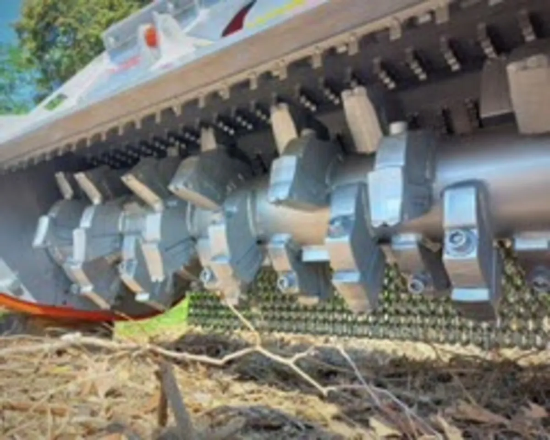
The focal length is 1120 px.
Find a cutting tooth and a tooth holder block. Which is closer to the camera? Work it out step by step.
Cutting tooth: pixel (362, 119), depth ≈ 143.3 cm
Tooth holder block: pixel (471, 250), depth ≈ 125.4 cm
Depths: 125.4 < 143.3
Closer to the camera: tooth holder block
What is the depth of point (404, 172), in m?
1.314
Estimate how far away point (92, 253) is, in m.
1.907
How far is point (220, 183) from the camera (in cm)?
168.6
